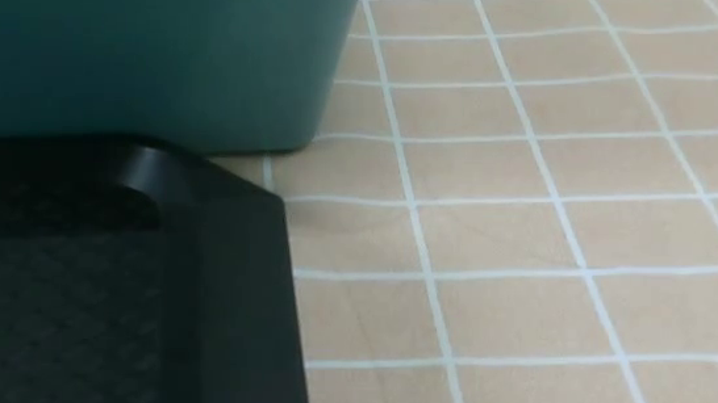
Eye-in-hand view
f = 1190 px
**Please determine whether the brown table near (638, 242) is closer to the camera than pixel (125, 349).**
no

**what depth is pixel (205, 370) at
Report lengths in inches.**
11.3 in

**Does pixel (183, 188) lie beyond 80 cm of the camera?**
no

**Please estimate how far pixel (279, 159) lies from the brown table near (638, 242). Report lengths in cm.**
12.4 cm

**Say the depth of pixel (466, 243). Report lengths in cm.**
38.4 cm

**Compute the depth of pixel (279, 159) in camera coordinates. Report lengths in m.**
0.421 m

